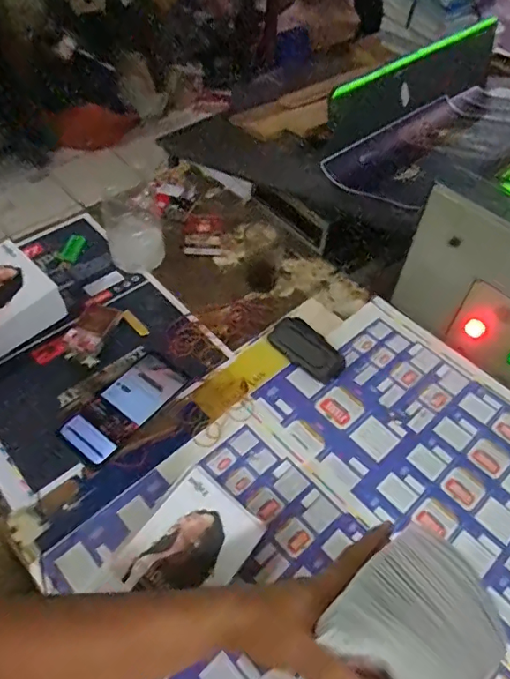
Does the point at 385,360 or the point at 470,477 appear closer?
the point at 470,477

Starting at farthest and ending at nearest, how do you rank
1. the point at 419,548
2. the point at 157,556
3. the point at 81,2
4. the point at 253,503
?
the point at 81,2 → the point at 253,503 → the point at 157,556 → the point at 419,548

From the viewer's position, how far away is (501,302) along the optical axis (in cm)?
71.0

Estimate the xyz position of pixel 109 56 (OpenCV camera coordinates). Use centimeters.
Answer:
(-67.0, -130.5, 227.5)

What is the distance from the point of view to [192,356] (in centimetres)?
70.9

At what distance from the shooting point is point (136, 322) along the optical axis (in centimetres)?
72.1

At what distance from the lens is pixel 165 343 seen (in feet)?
2.35

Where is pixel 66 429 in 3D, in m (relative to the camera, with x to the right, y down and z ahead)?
(-0.219, 0.104, 0.573)

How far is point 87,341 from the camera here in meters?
0.71

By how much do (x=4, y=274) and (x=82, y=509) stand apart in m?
0.33

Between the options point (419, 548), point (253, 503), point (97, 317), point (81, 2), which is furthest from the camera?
point (81, 2)

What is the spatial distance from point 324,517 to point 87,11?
2.33 metres

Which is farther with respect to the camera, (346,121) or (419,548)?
(346,121)

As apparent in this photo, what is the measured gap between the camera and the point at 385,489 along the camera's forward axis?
602 millimetres

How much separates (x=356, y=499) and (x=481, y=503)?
0.15m

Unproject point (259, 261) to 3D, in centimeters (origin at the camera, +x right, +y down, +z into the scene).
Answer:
(0.8, -13.1, 82.5)

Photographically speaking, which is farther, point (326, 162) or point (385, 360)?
point (326, 162)

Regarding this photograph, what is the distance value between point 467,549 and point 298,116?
1.24 metres

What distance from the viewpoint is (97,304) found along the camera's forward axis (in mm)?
760

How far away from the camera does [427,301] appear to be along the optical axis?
0.81 metres

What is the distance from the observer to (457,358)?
728 mm

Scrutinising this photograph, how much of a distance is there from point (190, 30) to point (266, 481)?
96.25 inches

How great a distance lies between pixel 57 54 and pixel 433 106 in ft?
5.52
